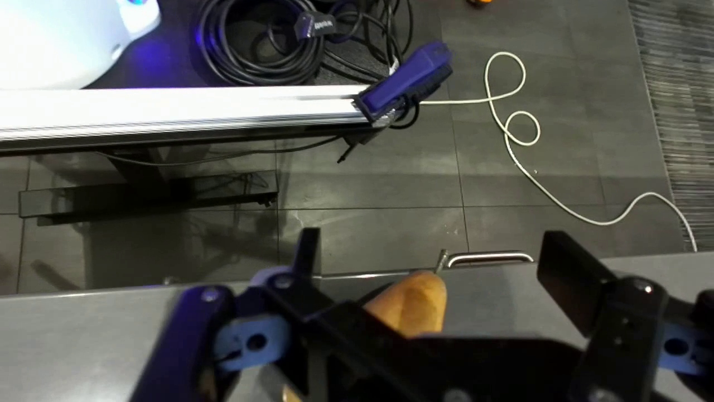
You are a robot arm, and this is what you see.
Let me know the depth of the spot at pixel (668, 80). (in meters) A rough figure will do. Around 1.80 m.
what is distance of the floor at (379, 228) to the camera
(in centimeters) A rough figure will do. Around 129 cm.
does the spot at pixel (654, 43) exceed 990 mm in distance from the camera Yes.
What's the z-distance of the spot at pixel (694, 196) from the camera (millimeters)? Around 1694 mm.
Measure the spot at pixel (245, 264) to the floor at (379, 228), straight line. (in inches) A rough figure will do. Around 16 in.
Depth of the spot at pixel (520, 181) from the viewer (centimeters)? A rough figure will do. Around 146 cm.
